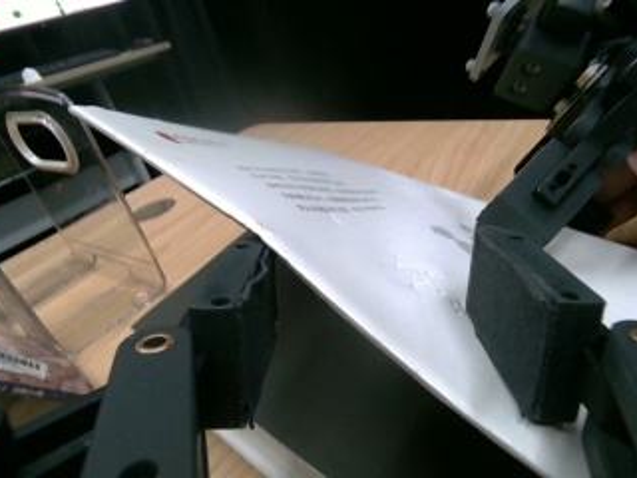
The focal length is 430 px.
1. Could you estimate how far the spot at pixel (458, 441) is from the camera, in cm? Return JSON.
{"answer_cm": 14.9}
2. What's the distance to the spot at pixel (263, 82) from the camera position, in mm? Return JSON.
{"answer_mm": 1494}
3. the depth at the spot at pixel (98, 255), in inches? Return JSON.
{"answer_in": 14.0}
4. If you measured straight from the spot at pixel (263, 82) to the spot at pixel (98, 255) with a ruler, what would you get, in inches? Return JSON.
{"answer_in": 49.8}
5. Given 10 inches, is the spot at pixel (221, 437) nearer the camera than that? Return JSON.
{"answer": true}
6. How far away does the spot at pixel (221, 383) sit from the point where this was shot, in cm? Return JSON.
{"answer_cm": 7.1}
